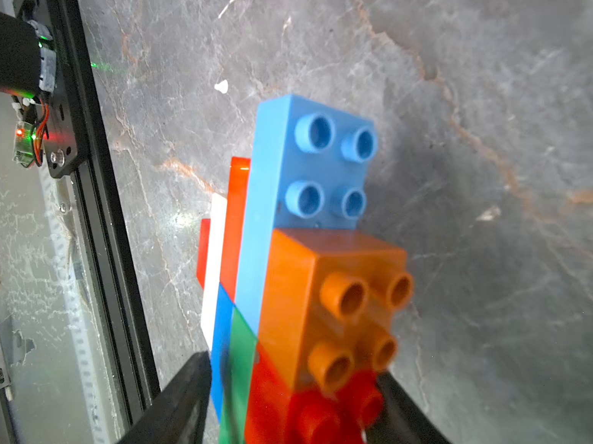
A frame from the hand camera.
Q1. You're looking through the wrist camera. How would you move to aim straight at the orange brick seen at (310, 330)? Report lengths in millimetres.
A1. 6 millimeters to the right; 40 millimeters up.

Q2. What's the left-right and up-down distance between where the gripper is pointing and the blue brick seen at (315, 145)? Report lengths in millimetres.
A2. 8 millimeters to the right; 74 millimeters up.

Q3. Find the depth of the blue brick seen at (315, 145). Report lengths in millimetres.
A3. About 67 millimeters.

